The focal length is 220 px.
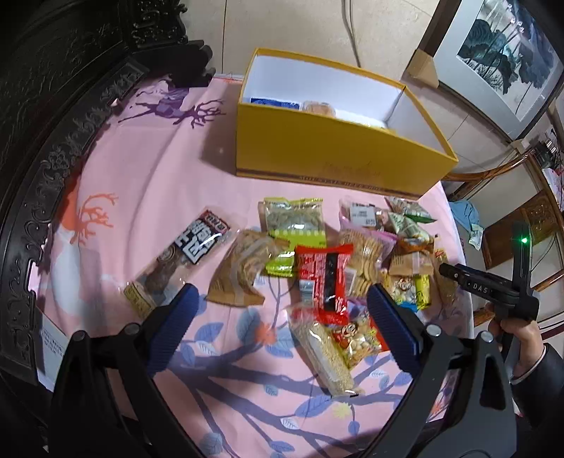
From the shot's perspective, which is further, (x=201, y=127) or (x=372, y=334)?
(x=201, y=127)

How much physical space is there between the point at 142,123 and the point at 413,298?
21.34 inches

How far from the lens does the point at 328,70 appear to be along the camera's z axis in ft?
1.101

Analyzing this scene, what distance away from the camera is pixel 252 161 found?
0.270m

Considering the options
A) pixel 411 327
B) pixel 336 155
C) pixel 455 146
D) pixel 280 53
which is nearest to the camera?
pixel 411 327

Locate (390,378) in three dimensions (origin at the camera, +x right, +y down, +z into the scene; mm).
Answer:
(141, 201, 202)

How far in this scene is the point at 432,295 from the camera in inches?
10.39

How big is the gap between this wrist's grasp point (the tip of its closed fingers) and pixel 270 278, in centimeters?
11.6

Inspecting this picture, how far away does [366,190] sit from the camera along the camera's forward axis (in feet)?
1.055

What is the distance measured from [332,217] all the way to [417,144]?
155 millimetres

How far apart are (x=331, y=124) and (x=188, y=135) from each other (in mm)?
244

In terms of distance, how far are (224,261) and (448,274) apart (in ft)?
0.988

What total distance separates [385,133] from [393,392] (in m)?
0.331

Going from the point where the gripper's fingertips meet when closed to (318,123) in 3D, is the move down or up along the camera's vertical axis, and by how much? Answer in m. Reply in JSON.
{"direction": "up", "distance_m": 0.143}

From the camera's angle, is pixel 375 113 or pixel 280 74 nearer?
pixel 280 74

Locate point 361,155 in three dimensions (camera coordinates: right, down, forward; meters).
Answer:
(0.101, -0.087, 0.252)

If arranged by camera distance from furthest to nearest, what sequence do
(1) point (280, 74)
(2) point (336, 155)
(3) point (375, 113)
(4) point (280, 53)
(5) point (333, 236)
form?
(3) point (375, 113), (1) point (280, 74), (4) point (280, 53), (5) point (333, 236), (2) point (336, 155)

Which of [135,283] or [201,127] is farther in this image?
[201,127]

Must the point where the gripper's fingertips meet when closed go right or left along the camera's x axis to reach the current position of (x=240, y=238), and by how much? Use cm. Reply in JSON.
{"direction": "left", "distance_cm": 4.6}

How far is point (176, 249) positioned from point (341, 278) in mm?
176

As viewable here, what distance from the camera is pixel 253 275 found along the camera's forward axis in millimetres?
211

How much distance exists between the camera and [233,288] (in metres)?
0.205

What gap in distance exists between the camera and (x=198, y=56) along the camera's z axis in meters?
0.329

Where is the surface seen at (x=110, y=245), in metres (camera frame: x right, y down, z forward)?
(-0.218, 0.026, 0.211)

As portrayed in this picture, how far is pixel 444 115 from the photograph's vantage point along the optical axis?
19.70 inches

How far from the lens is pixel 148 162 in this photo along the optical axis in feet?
0.938

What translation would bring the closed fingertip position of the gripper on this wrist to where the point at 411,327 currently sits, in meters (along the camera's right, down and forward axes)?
(0.053, 0.007, -0.062)
